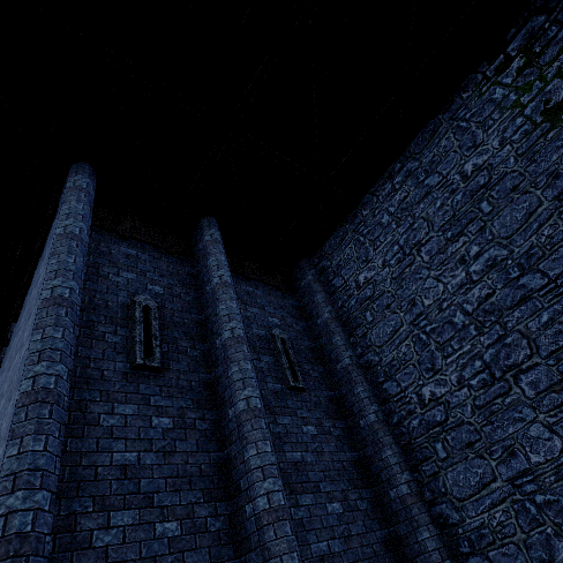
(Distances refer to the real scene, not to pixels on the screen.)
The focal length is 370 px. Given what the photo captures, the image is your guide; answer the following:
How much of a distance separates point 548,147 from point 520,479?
5.98 meters

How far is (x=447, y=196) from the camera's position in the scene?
8.48 metres

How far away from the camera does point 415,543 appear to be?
254 inches

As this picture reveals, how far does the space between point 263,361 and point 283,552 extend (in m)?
4.00

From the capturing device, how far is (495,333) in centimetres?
679

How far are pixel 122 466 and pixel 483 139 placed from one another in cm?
923

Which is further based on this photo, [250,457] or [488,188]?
[488,188]

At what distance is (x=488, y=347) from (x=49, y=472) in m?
7.02

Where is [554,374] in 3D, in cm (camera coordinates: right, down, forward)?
(444, 153, 590)

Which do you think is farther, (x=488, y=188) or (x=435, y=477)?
(x=488, y=188)

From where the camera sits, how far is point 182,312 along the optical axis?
25.5 feet

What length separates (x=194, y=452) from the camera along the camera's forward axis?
5.68m

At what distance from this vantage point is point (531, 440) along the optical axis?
19.2ft

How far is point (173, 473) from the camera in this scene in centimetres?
526

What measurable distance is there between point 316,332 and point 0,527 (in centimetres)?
770

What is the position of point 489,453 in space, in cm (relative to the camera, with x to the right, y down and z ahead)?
(363, 303, 627)

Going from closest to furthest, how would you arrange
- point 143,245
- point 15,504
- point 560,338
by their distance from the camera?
point 15,504, point 560,338, point 143,245

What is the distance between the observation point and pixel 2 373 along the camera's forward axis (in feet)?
27.2

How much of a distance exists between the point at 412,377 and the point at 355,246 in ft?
13.1

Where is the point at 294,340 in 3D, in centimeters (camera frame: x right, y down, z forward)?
(34, 156, 948)

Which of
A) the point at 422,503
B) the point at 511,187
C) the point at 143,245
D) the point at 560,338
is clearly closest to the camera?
the point at 560,338

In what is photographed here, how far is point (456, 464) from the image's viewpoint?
663cm

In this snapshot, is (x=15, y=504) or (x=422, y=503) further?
(x=422, y=503)
